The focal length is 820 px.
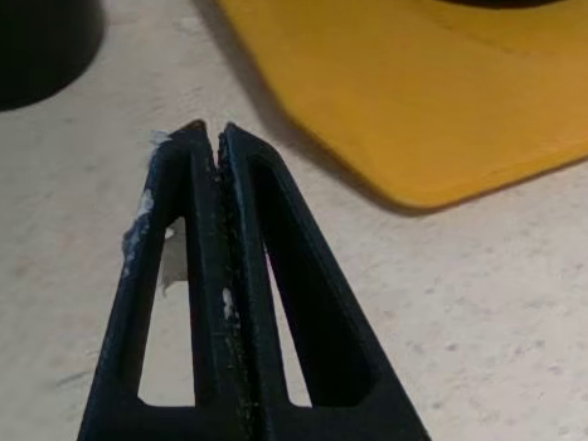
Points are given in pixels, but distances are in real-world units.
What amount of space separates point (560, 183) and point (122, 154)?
232 mm

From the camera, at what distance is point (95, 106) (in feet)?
1.45

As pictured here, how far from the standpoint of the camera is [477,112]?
18.90 inches

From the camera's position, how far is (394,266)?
41.8 centimetres

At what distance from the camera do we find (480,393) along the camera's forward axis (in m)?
0.39

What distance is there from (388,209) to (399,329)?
6.8 cm

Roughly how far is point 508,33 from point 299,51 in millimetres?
145

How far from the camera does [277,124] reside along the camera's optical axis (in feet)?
1.49

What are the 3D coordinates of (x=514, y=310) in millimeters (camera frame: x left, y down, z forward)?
(-102, 42, 416)

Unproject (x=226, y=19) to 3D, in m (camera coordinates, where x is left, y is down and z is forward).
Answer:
(0.042, -0.122, 0.494)

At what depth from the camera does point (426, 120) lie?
0.47 meters

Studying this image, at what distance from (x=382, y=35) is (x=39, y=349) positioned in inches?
10.87

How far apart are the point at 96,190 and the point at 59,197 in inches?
0.75

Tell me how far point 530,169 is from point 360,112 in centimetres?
9.2

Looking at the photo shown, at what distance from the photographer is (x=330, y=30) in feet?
1.64

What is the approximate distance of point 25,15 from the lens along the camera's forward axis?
0.39 metres

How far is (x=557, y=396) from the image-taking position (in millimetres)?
395

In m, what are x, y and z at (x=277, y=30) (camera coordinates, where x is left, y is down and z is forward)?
(0.010, -0.104, 0.452)
